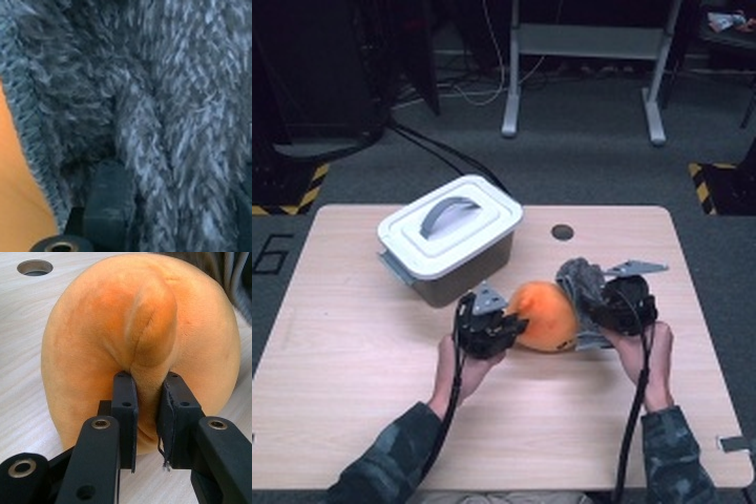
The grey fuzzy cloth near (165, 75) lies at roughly 0.093 metres from the camera.
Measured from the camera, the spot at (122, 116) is 0.093 metres away.
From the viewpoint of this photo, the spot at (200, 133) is 0.087 metres away.
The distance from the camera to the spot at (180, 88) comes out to 0.091 metres.
